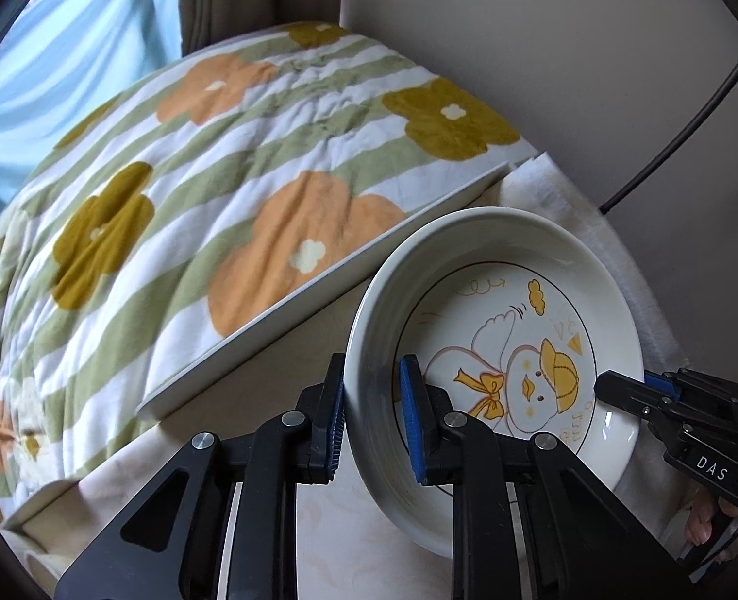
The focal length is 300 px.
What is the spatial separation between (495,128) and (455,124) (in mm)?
95

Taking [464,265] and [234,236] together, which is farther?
[234,236]

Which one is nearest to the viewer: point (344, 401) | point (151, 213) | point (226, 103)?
point (344, 401)

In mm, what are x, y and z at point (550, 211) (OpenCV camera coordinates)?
(121, -58, 167)

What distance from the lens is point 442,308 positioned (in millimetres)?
149

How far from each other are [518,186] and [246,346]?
0.647 feet

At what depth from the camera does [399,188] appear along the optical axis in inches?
17.60

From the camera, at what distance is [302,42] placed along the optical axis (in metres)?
0.617

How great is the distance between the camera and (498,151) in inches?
19.55

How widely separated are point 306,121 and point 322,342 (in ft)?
1.620

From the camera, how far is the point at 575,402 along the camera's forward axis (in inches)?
5.90

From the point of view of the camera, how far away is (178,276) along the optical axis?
35.9 cm

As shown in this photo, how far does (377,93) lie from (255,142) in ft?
0.944

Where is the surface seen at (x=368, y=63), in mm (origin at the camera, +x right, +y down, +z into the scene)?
(-5, -596, 584)

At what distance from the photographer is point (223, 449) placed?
7.1 cm

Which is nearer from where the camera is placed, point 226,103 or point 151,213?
point 151,213

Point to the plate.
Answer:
[477, 261]

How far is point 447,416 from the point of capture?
81mm

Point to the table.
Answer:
[355, 548]
